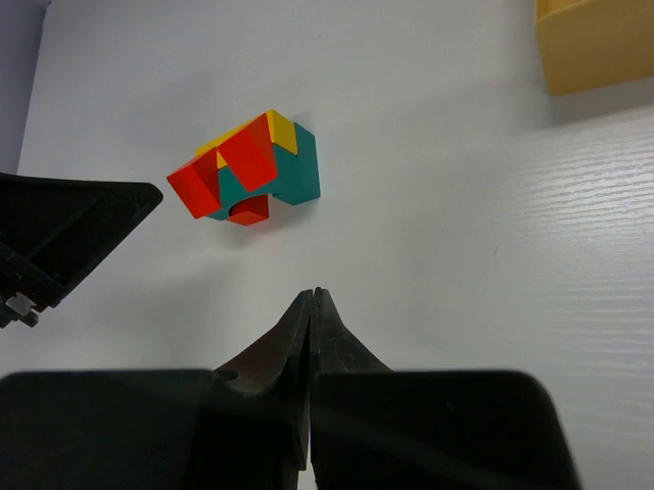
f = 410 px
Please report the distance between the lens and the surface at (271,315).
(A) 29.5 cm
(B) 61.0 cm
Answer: A
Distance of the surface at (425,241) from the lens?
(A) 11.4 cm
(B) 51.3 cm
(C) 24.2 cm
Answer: C
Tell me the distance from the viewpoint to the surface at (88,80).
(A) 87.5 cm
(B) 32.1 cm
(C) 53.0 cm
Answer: C
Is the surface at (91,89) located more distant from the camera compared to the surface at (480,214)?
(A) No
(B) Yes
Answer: B
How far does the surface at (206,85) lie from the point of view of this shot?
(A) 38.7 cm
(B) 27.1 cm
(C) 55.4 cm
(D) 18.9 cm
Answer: A
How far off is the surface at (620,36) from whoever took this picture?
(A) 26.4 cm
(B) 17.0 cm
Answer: B
